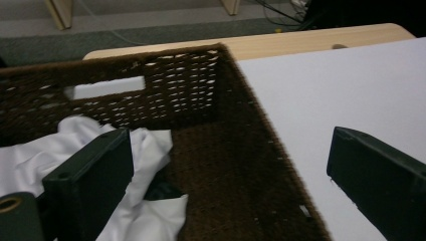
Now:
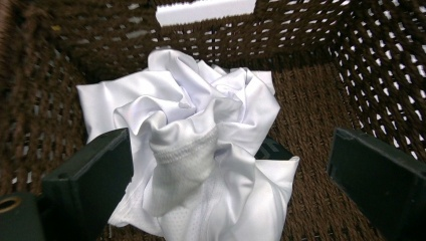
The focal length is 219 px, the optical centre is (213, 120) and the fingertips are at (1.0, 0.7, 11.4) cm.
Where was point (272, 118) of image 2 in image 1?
[156, 163]
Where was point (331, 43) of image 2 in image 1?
[215, 107]
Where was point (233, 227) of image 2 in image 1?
out of view
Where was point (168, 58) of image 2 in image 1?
[74, 123]
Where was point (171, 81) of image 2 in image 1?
[75, 141]
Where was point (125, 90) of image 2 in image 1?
[34, 150]
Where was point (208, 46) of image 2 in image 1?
[116, 113]
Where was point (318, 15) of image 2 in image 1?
[195, 89]
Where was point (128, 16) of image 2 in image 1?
[39, 94]
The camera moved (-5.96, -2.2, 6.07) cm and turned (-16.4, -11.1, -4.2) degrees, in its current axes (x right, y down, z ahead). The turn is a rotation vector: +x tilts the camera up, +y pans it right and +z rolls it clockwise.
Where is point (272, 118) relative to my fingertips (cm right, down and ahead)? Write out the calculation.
Match in image 1: (156, 163)
Lens distortion: small
Without the rotation = (156, 163) rotated by (16.4, 11.1, 4.2) degrees = (200, 97)
Disparity in x = 200 - 272 = -72 px
Pixels from centre = 200 - 213 = -13 px
Depth = (focal length · move right - pixels from centre · move ahead) / disparity = (219 · (-5.96) - (-13) · 6.07) / (-72) = (-1305.24 - (-78.91)) / (-72) = -1226.33 / (-72) = 17.0 cm
Right of the camera = (x - centre x) · depth / focal length = (272 - 213) · 17.0 / 219 = 4.6 cm
Down from the camera = (y - centre y) · depth / focal length = (118 - 120) · 17.0 / 219 = -0.2 cm
From the fingertips = (right, down, depth) - fingertips = (4.6, -0.2, 17.0) - (1.0, 0.7, 11.4) = (3.6, -0.9, 5.6) cm
Would the fingertips close on that exact spot? no
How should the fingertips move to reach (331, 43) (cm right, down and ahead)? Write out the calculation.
Match in image 1: (215, 107)
Lens distortion: small
Without the rotation = (215, 107) rotated by (16.4, 11.1, 4.2) degrees = (263, 42)
Disparity in x = 263 - 331 = -68 px
Pixels from centre = 263 - 213 = 50 px
Depth = (focal length · move right - pixels from centre · move ahead) / disparity = (219 · (-5.96) - 50 · 6.07) / (-68) = (-1305.24 - 303.5) / (-68) = -1608.74 / (-68) = 23.7 cm
Right of the camera = (x - centre x) · depth / focal length = (331 - 213) · 23.7 / 219 = 12.8 cm
Down from the camera = (y - centre y) · depth / focal length = (43 - 120) · 23.7 / 219 = -8.3 cm
From the fingertips = (right, down, depth) - fingertips = (12.8, -8.3, 23.7) - (1.0, 0.7, 11.4) = (11.8, -9.0, 12.3) cm
Would the fingertips close on that exact spot? no
